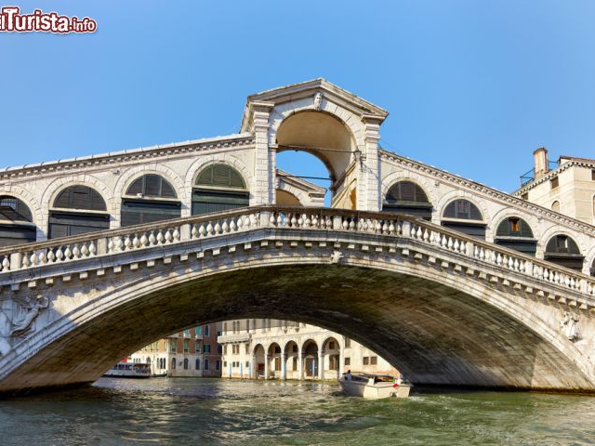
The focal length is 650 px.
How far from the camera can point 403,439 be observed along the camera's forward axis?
14.8 m

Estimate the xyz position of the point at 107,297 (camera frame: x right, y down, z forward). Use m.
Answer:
(-5.67, 2.23, 19.47)

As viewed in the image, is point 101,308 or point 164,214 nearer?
point 101,308

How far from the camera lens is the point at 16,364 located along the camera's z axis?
18.9 m

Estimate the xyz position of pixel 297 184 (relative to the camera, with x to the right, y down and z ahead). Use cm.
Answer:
(-2, -188, 3184)

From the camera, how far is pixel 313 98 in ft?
82.8

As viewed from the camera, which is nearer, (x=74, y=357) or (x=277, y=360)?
(x=74, y=357)

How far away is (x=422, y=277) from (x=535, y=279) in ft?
13.8

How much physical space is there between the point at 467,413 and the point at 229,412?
773 cm

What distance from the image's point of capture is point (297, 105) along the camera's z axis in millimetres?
25079

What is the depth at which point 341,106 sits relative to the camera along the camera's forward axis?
25.5m

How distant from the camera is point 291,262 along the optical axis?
68.2ft

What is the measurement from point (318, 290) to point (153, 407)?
7.47 meters

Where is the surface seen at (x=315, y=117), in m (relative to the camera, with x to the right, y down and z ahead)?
(0.73, -4.25, 26.37)

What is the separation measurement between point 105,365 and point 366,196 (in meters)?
15.6

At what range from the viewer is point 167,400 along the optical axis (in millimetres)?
28453

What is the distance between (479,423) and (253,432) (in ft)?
20.6

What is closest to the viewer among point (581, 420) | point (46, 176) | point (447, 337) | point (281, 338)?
point (581, 420)

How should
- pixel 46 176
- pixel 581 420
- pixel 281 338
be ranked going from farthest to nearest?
pixel 281 338, pixel 46 176, pixel 581 420

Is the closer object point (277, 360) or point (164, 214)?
point (164, 214)

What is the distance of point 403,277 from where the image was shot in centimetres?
2214

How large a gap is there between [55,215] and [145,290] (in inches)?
225

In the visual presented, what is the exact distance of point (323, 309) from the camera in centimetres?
3015
